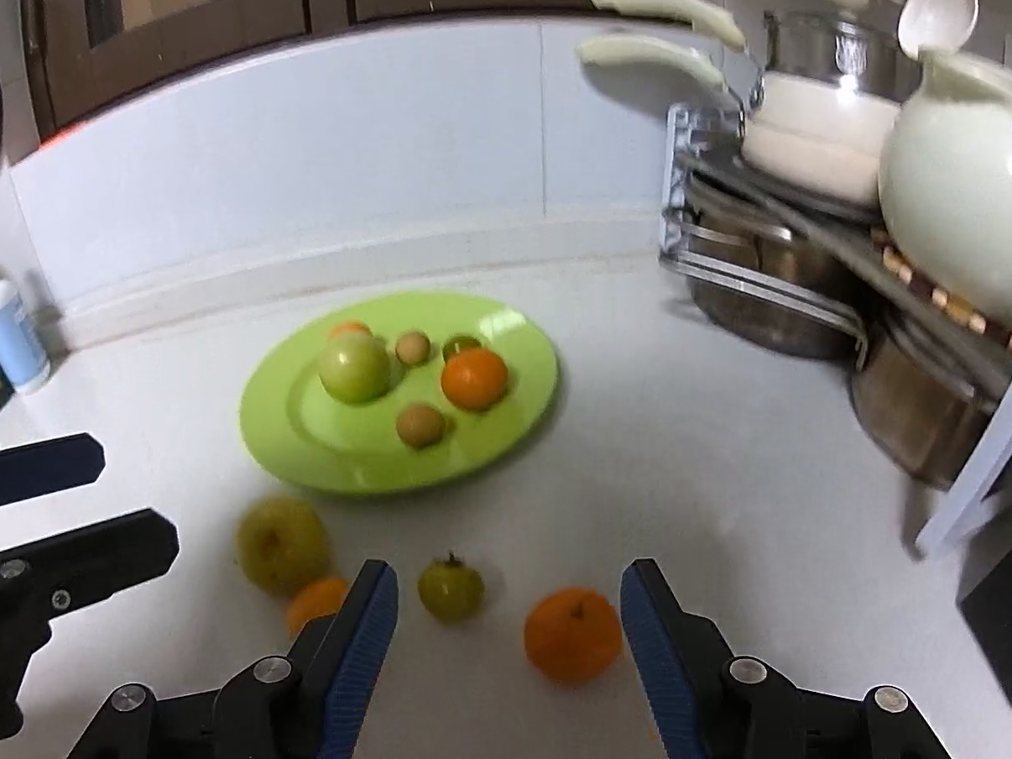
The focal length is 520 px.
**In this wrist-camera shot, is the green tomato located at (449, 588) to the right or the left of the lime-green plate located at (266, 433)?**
right

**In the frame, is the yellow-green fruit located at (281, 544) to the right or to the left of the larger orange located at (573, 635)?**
left

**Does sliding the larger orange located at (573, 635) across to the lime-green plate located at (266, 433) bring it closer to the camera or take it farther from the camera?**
farther

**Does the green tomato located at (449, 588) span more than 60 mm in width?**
nope

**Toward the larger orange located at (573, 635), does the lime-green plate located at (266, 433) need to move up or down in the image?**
down

